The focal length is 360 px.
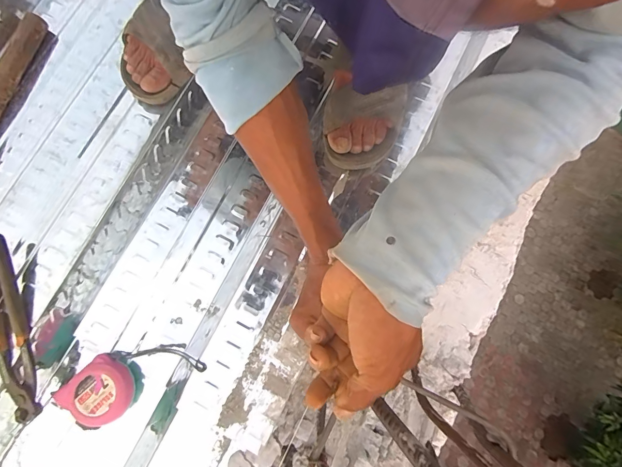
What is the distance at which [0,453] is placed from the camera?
439 mm

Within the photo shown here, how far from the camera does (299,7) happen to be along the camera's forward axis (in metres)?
0.610

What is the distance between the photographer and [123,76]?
0.473 metres

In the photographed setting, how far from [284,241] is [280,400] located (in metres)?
0.197

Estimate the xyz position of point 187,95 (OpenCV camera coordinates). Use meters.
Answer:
(-0.179, -0.198, 0.505)

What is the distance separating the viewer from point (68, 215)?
1.477 ft

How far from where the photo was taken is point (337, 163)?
0.493m

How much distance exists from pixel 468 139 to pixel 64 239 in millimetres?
473

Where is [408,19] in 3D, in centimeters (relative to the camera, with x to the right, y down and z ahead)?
(6.1, -13.6, 23.8)

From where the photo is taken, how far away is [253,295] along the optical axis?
1.520 ft

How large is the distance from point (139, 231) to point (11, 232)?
15.8 centimetres

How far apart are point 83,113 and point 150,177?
5.01 inches

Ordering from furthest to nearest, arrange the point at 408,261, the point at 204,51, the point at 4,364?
1. the point at 4,364
2. the point at 204,51
3. the point at 408,261

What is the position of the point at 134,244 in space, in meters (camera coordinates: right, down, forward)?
(-0.256, 0.017, 0.498)

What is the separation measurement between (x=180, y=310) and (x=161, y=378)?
0.312ft

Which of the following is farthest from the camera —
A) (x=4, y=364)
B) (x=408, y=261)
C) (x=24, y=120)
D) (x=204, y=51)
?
(x=24, y=120)

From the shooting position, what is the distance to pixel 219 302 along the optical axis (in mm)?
499

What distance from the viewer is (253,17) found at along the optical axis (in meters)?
0.302

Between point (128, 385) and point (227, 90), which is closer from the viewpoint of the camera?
point (227, 90)

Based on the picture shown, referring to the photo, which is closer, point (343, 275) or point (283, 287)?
point (343, 275)

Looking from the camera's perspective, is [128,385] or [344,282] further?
[128,385]

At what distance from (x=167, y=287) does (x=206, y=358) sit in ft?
0.392

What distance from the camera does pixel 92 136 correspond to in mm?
472
